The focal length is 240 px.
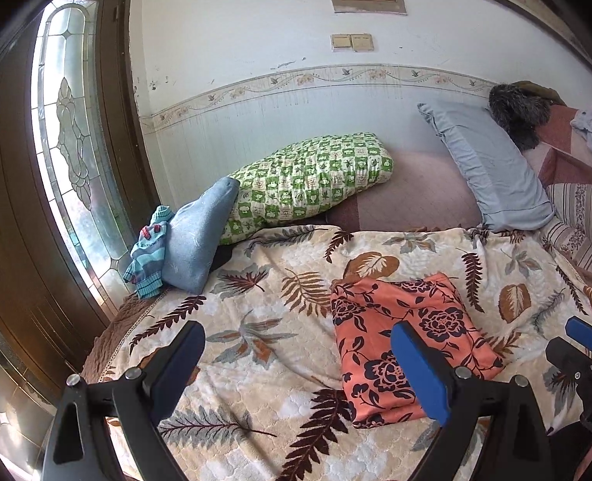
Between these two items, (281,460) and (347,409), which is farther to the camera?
(347,409)

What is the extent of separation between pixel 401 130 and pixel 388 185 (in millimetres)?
378

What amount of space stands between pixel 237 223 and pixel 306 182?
0.227 meters

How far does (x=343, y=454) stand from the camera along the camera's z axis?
7.83 inches

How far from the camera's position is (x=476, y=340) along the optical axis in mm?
255

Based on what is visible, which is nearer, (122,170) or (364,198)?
(364,198)

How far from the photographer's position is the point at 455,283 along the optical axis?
0.455 meters

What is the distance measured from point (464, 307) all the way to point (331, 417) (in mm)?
284

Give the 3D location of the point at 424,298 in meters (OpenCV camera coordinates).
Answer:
(0.235, 0.103, 0.380)

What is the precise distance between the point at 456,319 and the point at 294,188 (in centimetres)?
52.5

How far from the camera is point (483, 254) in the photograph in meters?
0.495

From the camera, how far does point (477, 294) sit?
40.9 centimetres

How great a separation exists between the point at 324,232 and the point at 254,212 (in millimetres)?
205

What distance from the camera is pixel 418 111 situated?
816 mm

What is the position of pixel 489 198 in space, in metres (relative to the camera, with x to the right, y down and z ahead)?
(0.599, -0.143, 0.549)

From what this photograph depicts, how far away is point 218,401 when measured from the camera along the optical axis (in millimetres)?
279

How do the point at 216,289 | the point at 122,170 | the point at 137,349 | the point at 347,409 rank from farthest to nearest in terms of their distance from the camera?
the point at 122,170
the point at 216,289
the point at 137,349
the point at 347,409

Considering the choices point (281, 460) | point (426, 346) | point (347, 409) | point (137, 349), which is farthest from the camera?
point (137, 349)

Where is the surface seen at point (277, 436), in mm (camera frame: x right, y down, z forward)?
(-24, 255, 230)

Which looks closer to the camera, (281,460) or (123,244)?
(281,460)

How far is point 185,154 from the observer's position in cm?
107.3

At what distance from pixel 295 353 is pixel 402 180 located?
2.047ft

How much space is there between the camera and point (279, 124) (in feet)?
3.122
